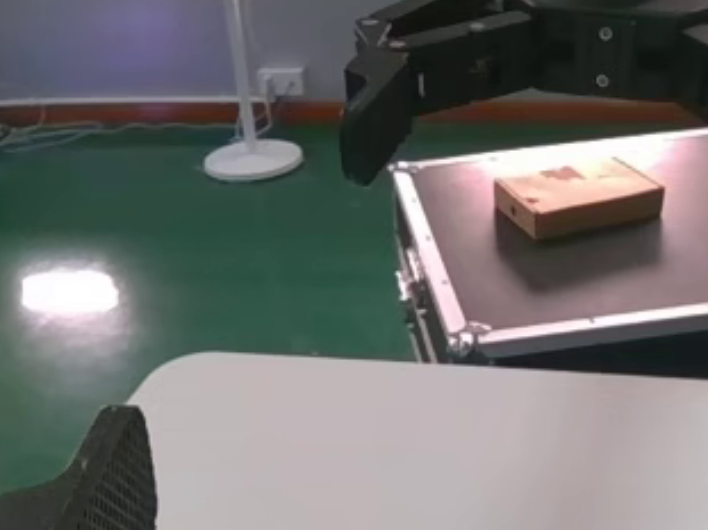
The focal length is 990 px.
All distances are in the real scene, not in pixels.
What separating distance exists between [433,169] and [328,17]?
1.57 metres

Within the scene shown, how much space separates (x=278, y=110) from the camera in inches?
135.21

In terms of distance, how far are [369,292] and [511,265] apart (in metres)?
0.97

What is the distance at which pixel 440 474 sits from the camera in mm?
697

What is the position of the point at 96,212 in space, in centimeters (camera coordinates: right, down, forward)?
(-71.5, -13.9, 285.0)

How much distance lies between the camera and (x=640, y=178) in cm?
165.8

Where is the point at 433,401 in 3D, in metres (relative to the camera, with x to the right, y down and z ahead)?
(0.064, 0.109, 0.779)

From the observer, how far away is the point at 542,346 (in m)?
1.33

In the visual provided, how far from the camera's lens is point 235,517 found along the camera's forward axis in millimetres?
673

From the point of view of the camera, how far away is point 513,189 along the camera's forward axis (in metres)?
1.65

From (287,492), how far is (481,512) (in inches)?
5.43

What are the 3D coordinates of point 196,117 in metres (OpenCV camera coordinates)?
(-0.529, -0.495, 3.495)

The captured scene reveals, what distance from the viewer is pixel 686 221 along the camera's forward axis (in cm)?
162.0

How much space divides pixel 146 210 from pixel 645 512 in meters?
2.37

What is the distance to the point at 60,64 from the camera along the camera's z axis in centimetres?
345.4

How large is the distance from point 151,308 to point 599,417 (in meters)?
1.75

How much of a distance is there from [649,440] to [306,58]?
109.48 inches

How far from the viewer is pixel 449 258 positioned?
5.017 feet
